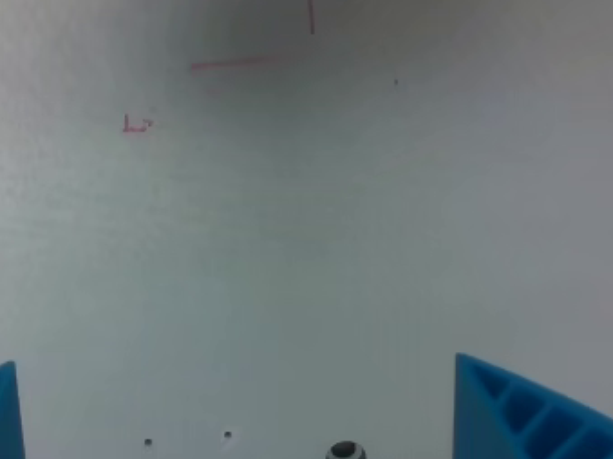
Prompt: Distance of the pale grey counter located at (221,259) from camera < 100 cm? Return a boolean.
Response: true

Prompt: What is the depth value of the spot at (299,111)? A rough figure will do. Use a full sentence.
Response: The spot at (299,111) lies at roughly 44 cm from the camera.

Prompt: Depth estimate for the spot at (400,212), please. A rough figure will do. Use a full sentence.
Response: The camera sees the spot at (400,212) at a depth of 46 cm.

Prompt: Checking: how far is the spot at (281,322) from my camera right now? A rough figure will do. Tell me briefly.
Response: The depth of the spot at (281,322) is 47 cm.

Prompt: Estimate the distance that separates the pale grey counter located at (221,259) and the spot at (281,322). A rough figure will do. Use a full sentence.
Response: The straight-line distance between the pale grey counter located at (221,259) and the spot at (281,322) is 4 cm.

